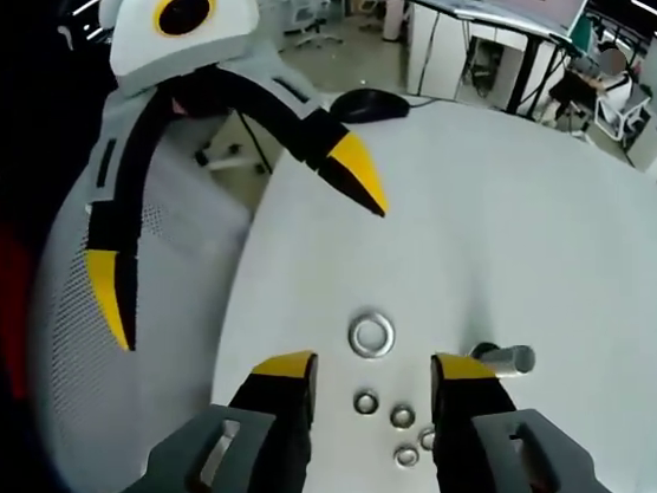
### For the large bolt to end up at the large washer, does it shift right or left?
Left.

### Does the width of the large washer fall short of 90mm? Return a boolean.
True

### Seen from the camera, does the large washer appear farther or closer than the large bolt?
Farther.

